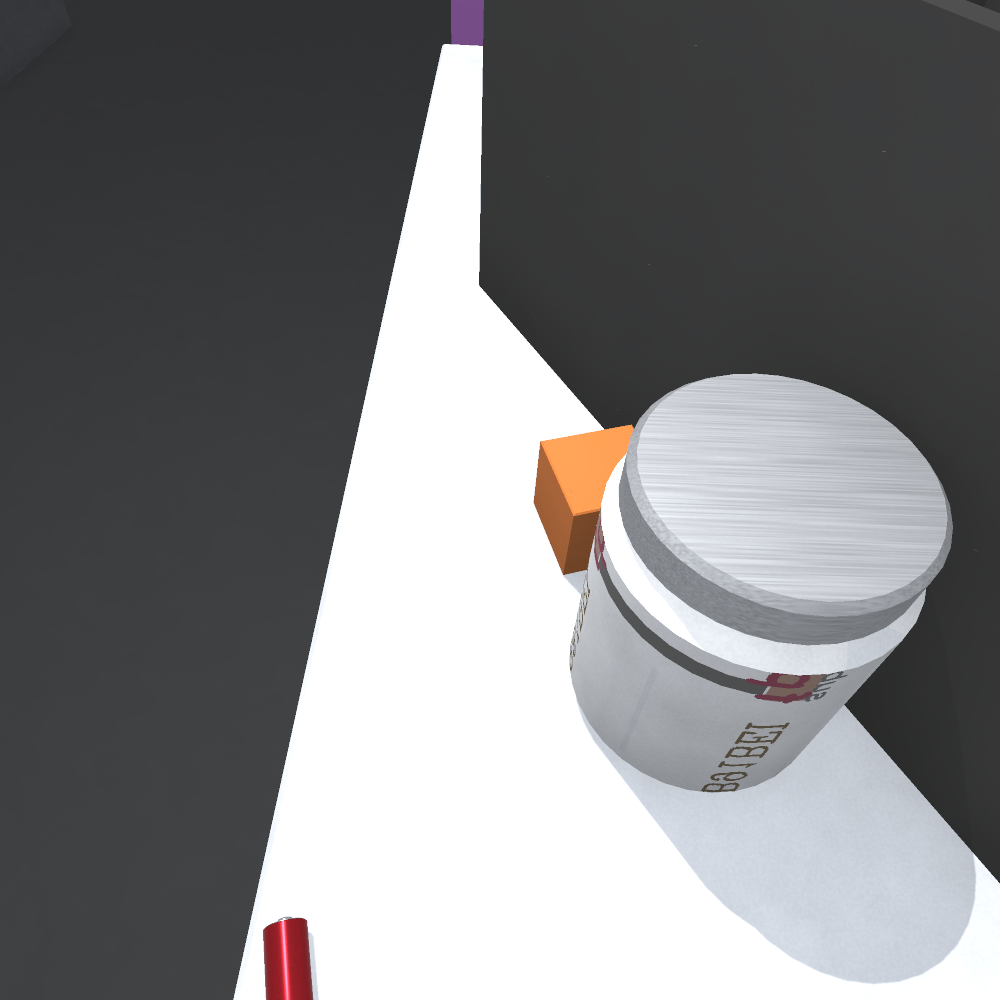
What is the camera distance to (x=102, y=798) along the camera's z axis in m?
0.992

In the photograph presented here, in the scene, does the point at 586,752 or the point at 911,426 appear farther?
the point at 586,752

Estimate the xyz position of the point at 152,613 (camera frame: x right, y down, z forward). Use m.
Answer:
(-0.548, 0.179, 1.175)

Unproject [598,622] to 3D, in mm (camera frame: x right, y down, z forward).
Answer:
(25, 31, 188)

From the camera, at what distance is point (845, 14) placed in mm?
154

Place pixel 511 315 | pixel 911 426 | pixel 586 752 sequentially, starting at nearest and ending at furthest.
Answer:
pixel 911 426 → pixel 586 752 → pixel 511 315

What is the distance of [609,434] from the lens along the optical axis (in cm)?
25.6

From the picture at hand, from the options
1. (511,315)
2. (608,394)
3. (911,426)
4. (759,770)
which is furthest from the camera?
(511,315)

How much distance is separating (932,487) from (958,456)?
13 millimetres

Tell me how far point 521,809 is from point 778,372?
0.463 feet

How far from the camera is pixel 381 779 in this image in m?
0.211

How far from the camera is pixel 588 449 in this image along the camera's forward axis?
0.824ft

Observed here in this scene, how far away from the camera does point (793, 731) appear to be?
0.583ft

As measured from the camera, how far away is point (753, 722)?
6.73 inches

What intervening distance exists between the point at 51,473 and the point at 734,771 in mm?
1457

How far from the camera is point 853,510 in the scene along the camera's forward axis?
0.510 ft

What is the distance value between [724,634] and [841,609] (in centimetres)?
2.4

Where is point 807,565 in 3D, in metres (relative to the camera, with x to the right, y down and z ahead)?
(0.060, 0.013, 0.146)

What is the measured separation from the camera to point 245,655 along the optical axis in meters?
1.134

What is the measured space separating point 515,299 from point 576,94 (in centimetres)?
10.3

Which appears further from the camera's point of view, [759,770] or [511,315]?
[511,315]

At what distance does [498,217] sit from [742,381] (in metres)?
0.182
